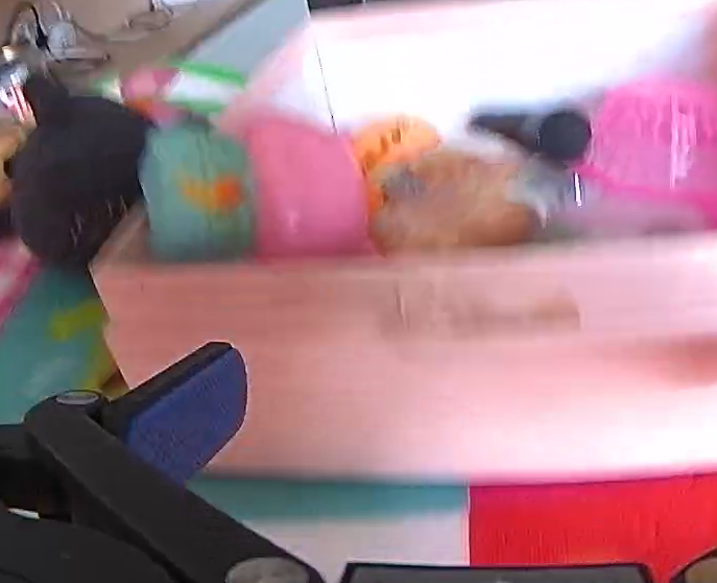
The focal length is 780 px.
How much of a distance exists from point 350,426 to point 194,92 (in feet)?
1.118

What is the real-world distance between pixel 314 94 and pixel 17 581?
0.298 m

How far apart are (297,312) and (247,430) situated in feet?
0.151

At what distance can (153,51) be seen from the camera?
1.600 metres

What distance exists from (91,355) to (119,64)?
4.675ft

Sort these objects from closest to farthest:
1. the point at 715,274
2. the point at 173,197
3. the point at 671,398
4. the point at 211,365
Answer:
the point at 211,365
the point at 715,274
the point at 671,398
the point at 173,197

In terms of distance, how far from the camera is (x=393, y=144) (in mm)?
301

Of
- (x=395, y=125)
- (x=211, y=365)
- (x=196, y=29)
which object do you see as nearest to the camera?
(x=211, y=365)

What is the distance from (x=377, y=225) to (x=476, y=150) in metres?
0.056

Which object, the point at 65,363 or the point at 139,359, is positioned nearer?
the point at 139,359

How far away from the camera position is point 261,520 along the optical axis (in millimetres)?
202

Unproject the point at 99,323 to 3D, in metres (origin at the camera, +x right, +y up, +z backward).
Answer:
(-0.100, -0.015, -0.291)

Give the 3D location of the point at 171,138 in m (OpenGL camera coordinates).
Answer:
(-0.049, 0.037, -0.193)

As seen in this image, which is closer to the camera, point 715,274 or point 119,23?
point 715,274

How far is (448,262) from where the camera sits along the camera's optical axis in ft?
0.529

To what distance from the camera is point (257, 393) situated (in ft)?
0.633

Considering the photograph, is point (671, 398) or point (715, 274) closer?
point (715, 274)

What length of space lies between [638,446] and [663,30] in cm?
19.7

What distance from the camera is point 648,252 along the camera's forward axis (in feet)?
0.484

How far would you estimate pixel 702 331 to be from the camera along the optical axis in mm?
154

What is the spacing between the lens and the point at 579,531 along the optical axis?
17.6cm

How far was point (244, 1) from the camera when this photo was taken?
1.834 m

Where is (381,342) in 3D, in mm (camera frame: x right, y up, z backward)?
(5, -11, -174)
